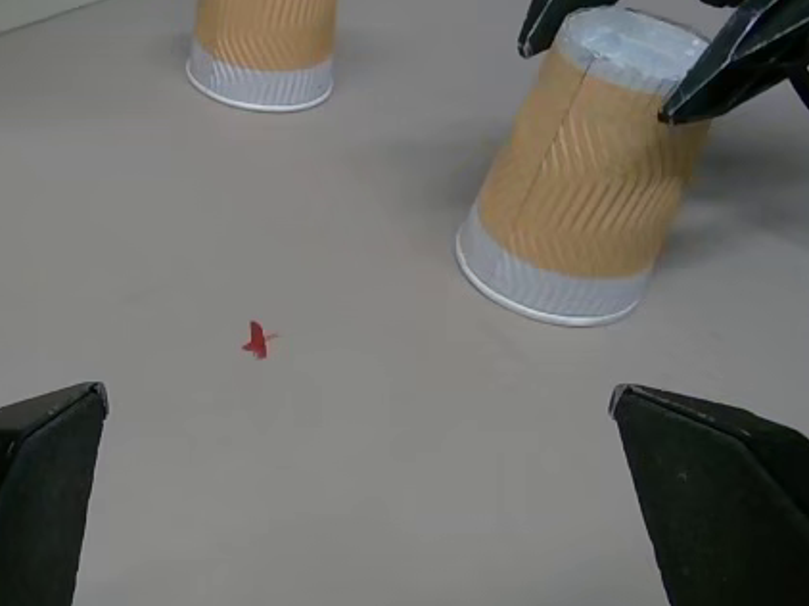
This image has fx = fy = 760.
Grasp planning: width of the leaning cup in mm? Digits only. 62
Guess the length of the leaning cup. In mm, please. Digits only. 97
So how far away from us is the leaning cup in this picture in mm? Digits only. 234
